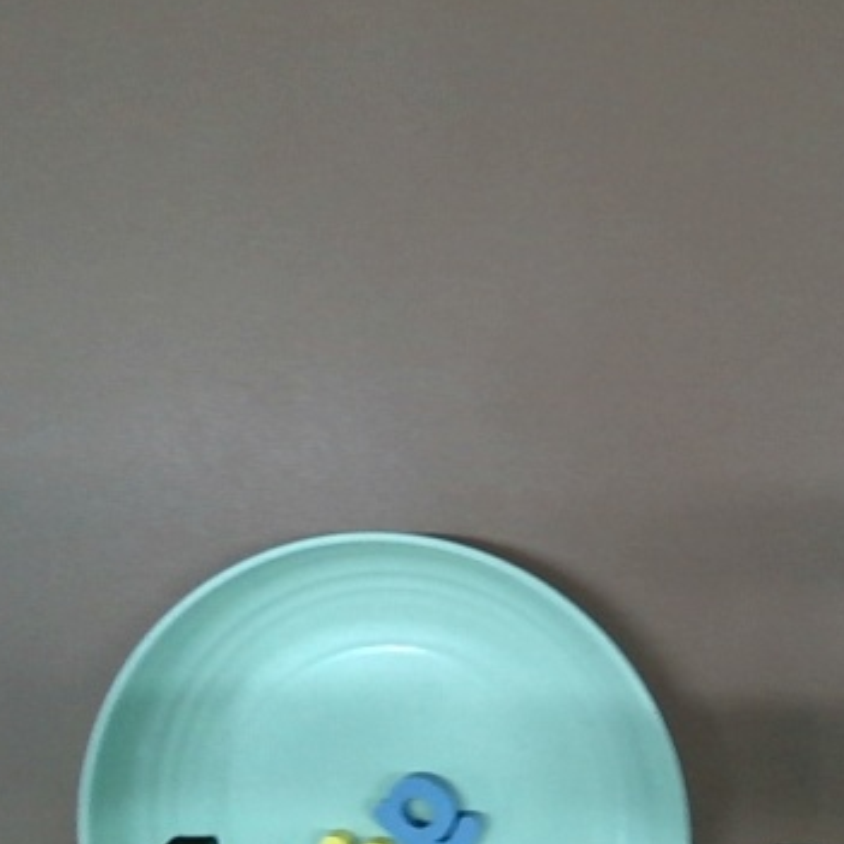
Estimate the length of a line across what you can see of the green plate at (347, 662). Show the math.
Physical size: about 19.9 cm
Edges: (80, 819), (686, 819)
Apparent size = 686 - 80 = 606 px
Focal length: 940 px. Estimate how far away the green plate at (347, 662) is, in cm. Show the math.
Distance = focal length * physical size / apparent size = 940 * 19.9 / 606 = 30.9 cm
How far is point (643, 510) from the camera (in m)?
0.317
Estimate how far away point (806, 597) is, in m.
0.315
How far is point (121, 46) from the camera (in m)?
0.321
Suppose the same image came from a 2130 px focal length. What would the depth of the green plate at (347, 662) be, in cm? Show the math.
Distance = focal length * physical size / apparent size = 2130 * 19.9 / 606 = 69.9 cm
